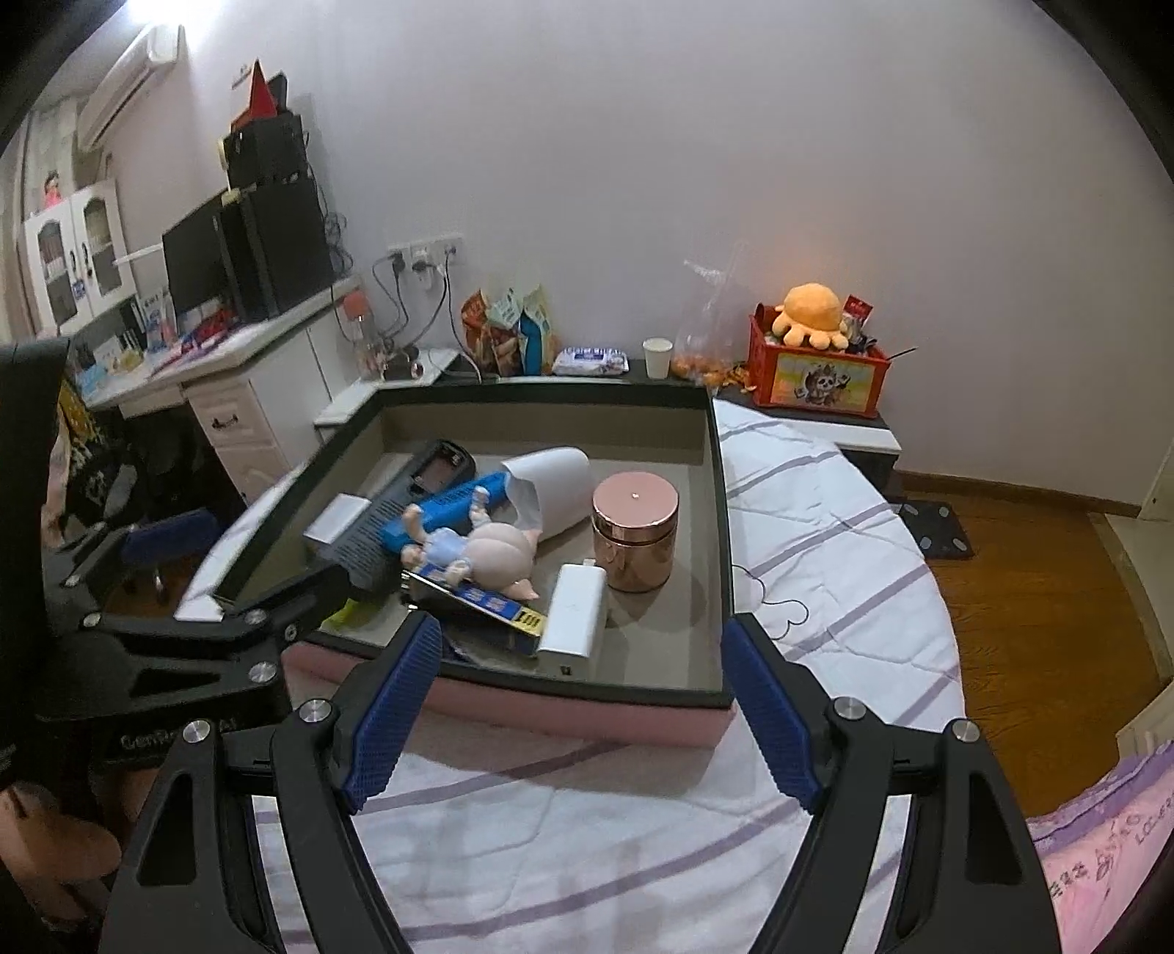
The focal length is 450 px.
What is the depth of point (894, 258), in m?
0.854
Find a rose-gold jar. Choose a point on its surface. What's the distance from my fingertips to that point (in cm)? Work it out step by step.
Where the fingertips would meet: pixel (582, 627), depth: about 12.9 cm
Rose-gold jar: pixel (637, 505), depth: about 23.2 cm
Ahead = object depth - fingertip depth = 23.2 - 12.9 = 10.3 cm
Right of the fingertips: about 2.9 cm
Down from the fingertips: about -3.5 cm
Total distance = sqrt(ahead^2 + right^2 + down^2) = sqrt(10.3^2 + 2.9^2 + (-3.5)^2) = 11.3 cm
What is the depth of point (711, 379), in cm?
105.4
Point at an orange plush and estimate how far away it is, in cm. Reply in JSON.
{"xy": [808, 312], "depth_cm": 86.7}
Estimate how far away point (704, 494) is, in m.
0.308
